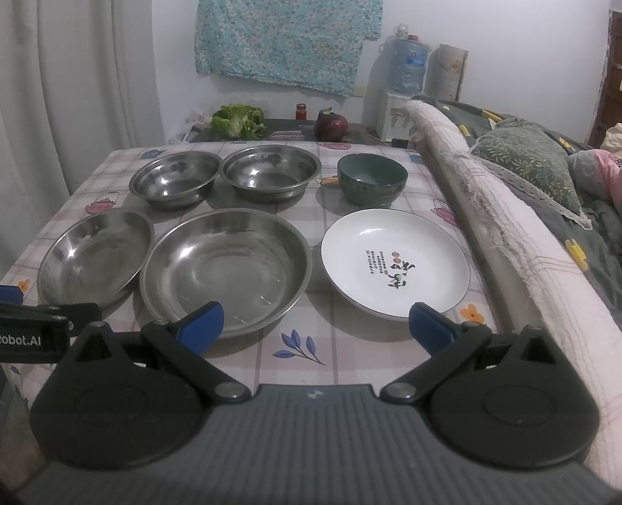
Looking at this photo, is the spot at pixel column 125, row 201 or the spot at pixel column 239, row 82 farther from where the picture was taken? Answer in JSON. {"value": "spot at pixel column 239, row 82"}
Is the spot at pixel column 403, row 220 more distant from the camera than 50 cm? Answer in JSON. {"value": false}
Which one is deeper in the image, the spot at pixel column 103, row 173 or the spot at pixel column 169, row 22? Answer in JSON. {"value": "spot at pixel column 169, row 22"}
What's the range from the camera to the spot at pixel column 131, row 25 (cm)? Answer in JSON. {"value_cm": 112.9}
